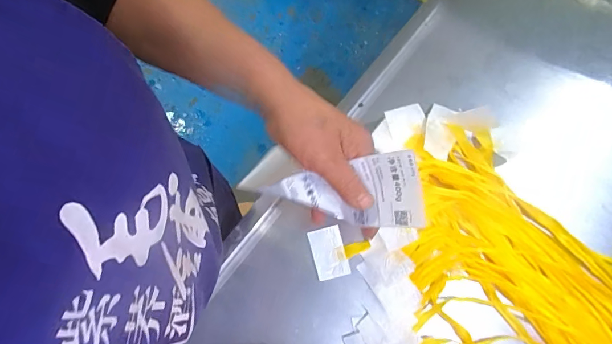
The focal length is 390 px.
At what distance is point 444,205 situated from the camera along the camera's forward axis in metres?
0.457

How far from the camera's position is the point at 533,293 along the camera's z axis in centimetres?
42.7

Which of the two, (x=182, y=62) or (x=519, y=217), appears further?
(x=519, y=217)

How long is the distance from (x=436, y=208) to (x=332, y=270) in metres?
0.143

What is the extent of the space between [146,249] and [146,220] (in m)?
0.016

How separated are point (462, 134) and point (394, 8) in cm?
123.5

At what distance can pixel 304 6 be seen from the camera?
1.669m

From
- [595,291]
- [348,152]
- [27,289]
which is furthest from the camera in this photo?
[595,291]

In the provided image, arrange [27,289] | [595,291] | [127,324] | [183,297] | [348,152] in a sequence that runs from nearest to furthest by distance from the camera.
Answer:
[27,289], [127,324], [183,297], [348,152], [595,291]

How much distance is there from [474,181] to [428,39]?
0.216 meters

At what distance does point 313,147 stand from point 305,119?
2.3cm

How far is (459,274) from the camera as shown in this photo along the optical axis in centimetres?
44.3

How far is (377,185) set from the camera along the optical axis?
12.66 inches

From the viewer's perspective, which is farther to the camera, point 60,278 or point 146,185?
point 146,185

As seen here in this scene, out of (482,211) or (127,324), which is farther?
(482,211)

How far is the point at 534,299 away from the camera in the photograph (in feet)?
1.392

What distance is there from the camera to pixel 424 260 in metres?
0.451

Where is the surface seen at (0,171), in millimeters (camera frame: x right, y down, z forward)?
(-125, 0, 159)

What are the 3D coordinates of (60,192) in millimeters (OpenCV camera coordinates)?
(-113, 9, 179)

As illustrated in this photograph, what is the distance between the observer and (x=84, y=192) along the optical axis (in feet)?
0.621

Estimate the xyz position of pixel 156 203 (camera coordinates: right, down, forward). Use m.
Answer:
(-0.089, 0.018, 0.231)

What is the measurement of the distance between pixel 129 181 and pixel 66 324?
2.96 inches

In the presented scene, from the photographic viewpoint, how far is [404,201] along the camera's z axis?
307 mm
